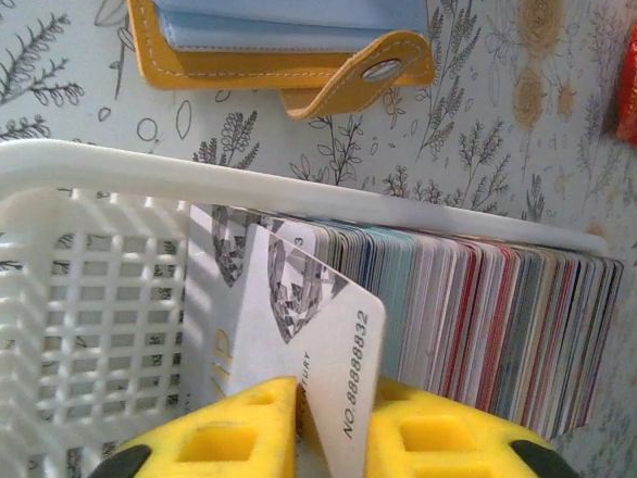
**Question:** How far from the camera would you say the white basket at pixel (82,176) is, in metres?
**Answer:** About 0.082 m

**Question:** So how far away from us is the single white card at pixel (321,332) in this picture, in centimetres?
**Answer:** About 8.0 cm

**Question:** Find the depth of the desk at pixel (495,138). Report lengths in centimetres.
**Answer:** About 21.2 cm

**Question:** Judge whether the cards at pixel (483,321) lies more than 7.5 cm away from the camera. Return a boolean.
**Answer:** True

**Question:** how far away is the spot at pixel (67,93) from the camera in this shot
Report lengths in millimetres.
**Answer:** About 110 mm

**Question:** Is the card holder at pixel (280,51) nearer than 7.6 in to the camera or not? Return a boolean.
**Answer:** True

